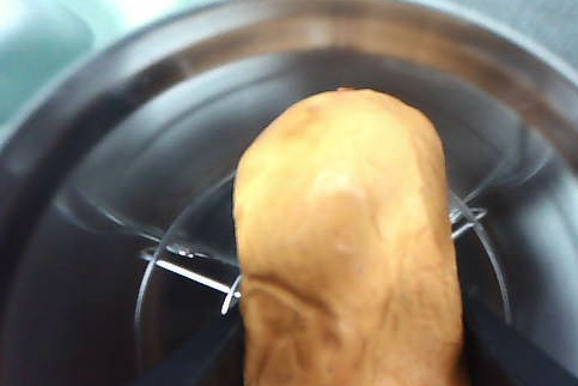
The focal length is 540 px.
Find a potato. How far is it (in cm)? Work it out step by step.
Position in the image: (347, 282)
Edge pixels: (241, 299), (457, 275)
Size in the image = sqrt((457 - 241)^2 + (299 - 275)^2) = 217 px
Physical size: about 4.4 cm
Depth = focal length * physical size / size in the image = 540 * 4.4 / 217 = 10.9 cm
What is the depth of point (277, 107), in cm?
13.0
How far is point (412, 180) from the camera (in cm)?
11.1
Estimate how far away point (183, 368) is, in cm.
8.9
